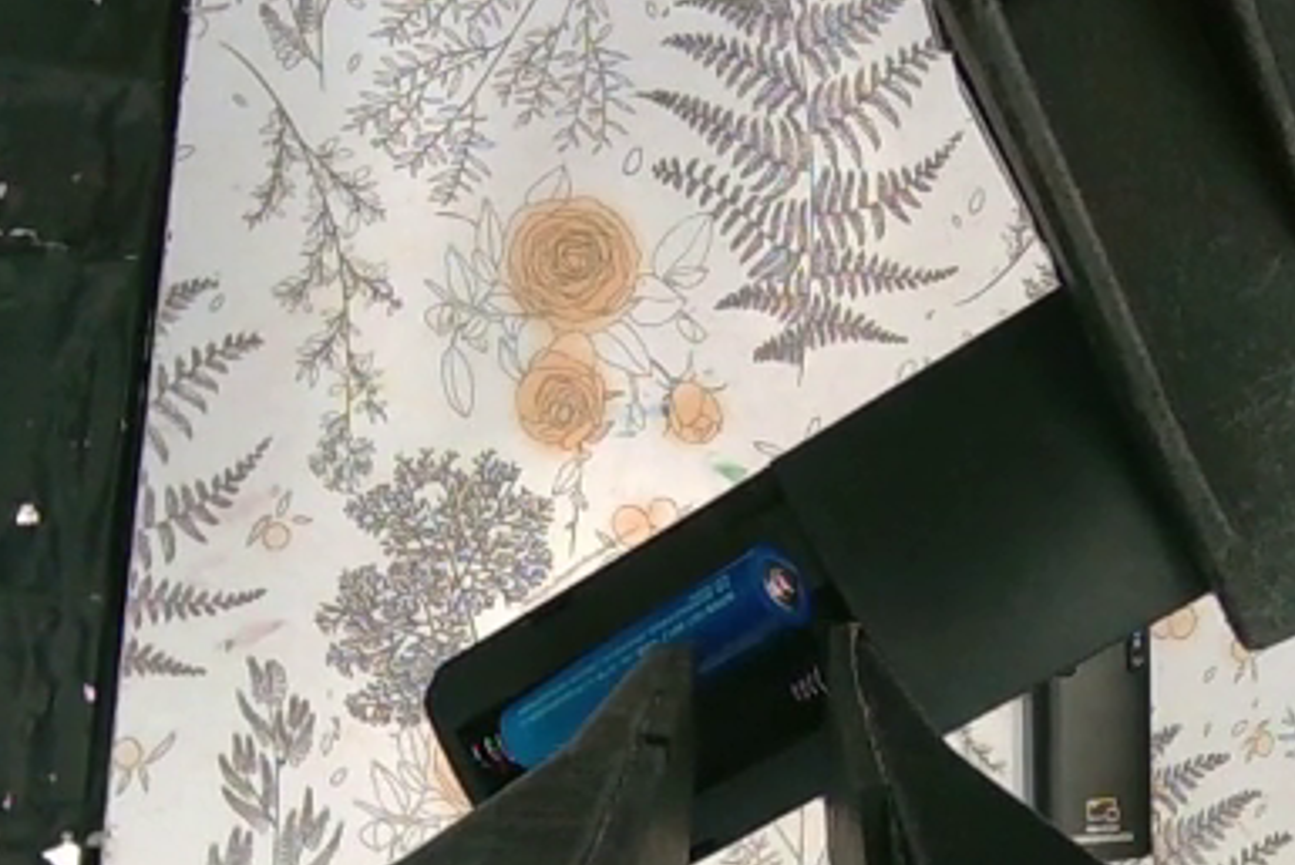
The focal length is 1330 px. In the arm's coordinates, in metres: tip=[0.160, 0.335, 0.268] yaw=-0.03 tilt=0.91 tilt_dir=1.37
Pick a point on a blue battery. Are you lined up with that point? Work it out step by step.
Blue battery: at (711, 610)
Where the gripper would land if it went straight down: (752, 662)
Offset right in the image ≈ -0.004 m
Offset up in the image ≈ 0.006 m
Image right, in the arm's axes = (cos(yaw), sin(yaw)) = (cos(-0.03), sin(-0.03)) = (1.000, -0.030)
Image up, in the arm's axes = (-sin(yaw), cos(yaw)) = (0.030, 1.000)
Move = offset right × image right + offset up × image up = -0.004 × (1.000, -0.030) + 0.006 × (0.030, 1.000) = (-0.004, 0.006) m
Target = tip + move = (0.160, 0.335) + (-0.004, 0.006) = (0.156, 0.341) m
Length of the move = √((-0.004)² + 0.006²) = 0.007 m
Lined up (within 0.02 m)? 0.007 < 0.02, so yes
